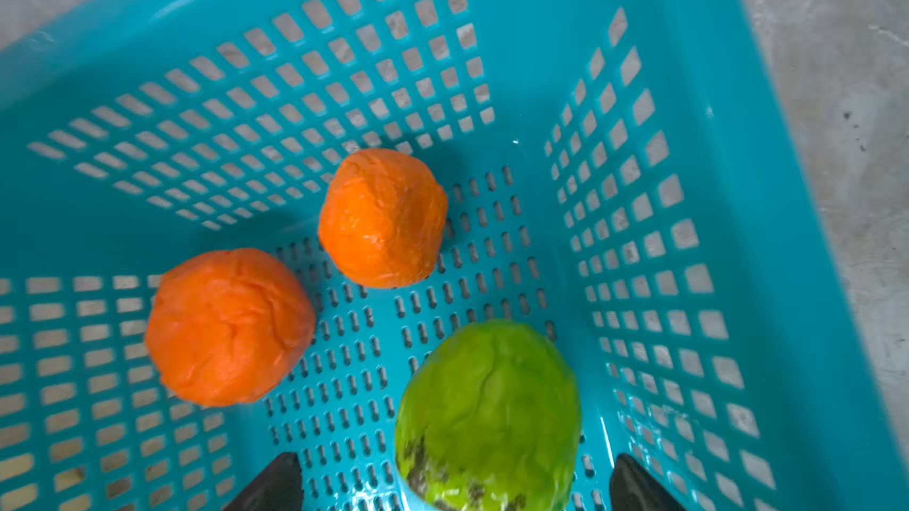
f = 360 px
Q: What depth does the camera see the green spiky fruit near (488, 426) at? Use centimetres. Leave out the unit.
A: 11.3
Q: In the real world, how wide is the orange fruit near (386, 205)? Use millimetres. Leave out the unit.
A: 51
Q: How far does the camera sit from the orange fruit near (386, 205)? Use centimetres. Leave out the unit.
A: 13.9
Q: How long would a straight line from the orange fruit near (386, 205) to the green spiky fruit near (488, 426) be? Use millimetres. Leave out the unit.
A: 83
